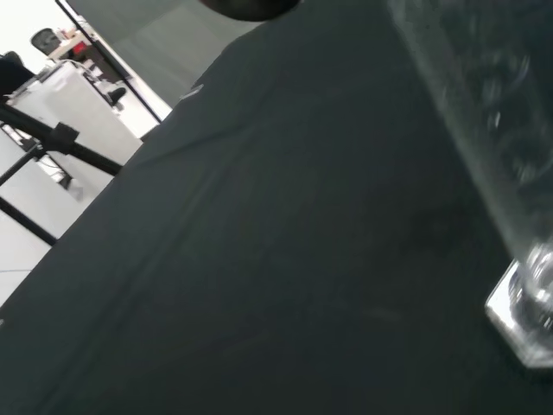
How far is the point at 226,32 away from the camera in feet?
6.119

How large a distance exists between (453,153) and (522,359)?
145 millimetres

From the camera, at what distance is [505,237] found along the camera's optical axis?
0.239m

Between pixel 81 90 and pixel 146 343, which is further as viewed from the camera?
pixel 81 90

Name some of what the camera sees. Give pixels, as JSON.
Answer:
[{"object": "cylinder", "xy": [484, 103]}]

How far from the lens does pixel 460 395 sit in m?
0.200

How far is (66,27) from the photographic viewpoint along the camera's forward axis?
21.037 feet

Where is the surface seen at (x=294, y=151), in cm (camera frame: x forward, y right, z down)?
(43.7, 1.3, -4.7)

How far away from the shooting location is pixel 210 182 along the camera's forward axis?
0.491m

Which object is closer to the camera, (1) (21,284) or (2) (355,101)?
(2) (355,101)

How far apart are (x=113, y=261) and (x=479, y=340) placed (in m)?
0.359

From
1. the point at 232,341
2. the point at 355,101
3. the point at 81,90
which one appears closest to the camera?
the point at 232,341

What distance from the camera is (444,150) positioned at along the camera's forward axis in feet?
1.041

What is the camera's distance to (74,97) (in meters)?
2.554

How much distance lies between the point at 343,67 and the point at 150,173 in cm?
25.5

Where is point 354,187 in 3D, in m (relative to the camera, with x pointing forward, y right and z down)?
(0.344, 0.049, -0.014)

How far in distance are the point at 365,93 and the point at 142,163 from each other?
1.110ft

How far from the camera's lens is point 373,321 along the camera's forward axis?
251 mm
